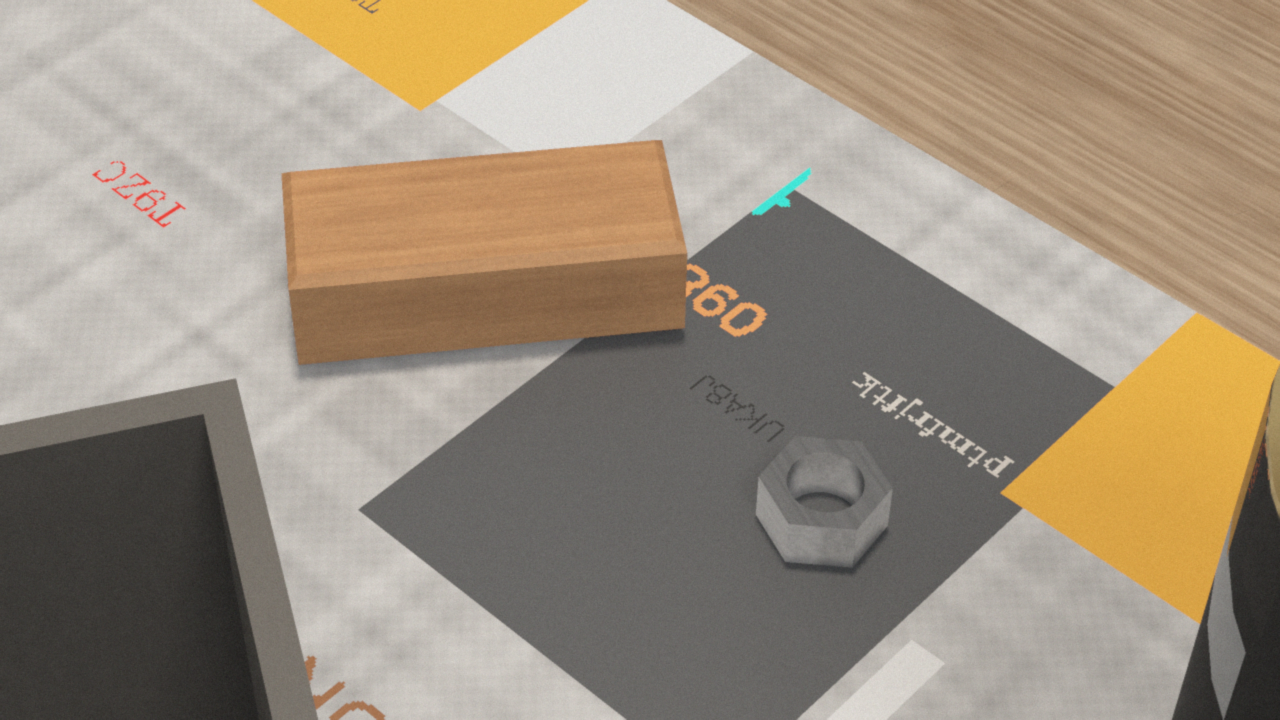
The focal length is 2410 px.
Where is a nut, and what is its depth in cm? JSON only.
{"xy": [827, 475], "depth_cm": 34.0}
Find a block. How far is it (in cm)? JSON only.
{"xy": [483, 251], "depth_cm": 34.9}
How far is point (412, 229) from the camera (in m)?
0.352
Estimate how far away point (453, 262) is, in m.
0.347
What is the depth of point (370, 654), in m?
0.322
